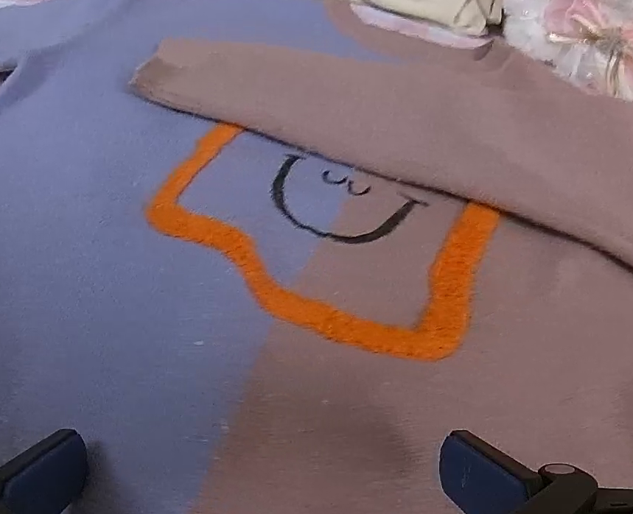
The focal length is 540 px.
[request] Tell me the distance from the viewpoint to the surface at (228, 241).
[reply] 19.8 centimetres
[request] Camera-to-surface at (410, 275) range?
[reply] 21.0 centimetres
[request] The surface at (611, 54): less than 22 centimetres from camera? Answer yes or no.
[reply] No
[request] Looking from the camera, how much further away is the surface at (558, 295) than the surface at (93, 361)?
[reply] 5.3 centimetres
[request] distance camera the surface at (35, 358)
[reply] 16.0 centimetres
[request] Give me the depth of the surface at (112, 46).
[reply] 30.8 centimetres
